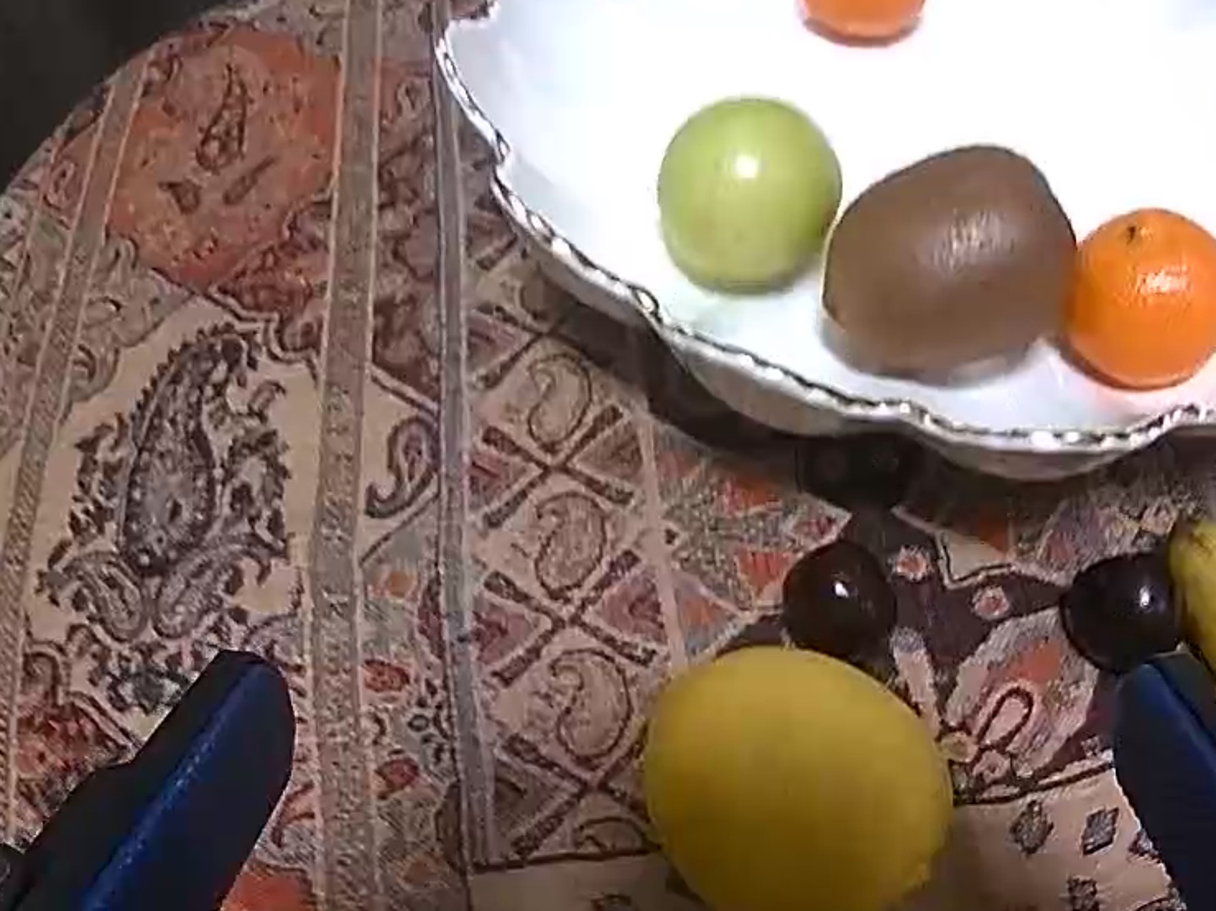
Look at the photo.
For the kiwi at (946, 270), the width is 6 centimetres.
The depth of the kiwi at (946, 270) is 23 centimetres.
The green fruit at (746, 173) is roughly 5 centimetres across.
In this photo, of the white scalloped bowl at (1111, 25) and the orange at (1147, 306), the one closer to the camera is the orange.
